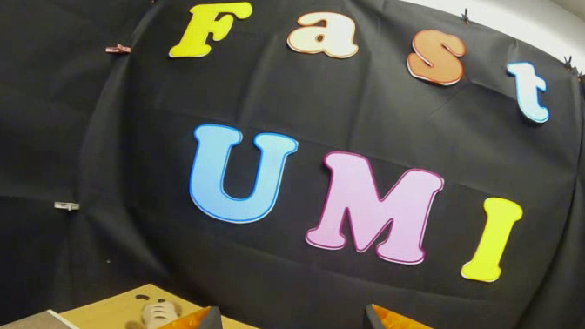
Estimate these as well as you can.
Report the depth value at the spot at pixel 235,308. (Unit: inches) No need to be exact. Spell it out. Answer: thirty-two inches
Report the depth value at the spot at pixel 521,265. (Unit: inches) No need to be exact. Spell it out. Answer: twenty-six inches
Report the depth value at the spot at pixel 277,9. (Unit: inches) No need to be exact. Spell it out. Answer: forty inches
Report the depth value at the spot at pixel 439,198. (Unit: inches) No need to be exact. Spell it out. Answer: thirty inches
Report the depth value at the spot at pixel 485,291. (Unit: inches) No need to be exact. Spell it out. Answer: twenty-six inches
Report the depth value at the spot at pixel 76,81. (Unit: inches) No need to be exact. Spell it out. Answer: thirty-five inches
how far away is the spot at pixel 76,81 from the spot at pixel 439,198
(Unit: inches) No need to be exact. Spell it out. Answer: fifty-seven inches
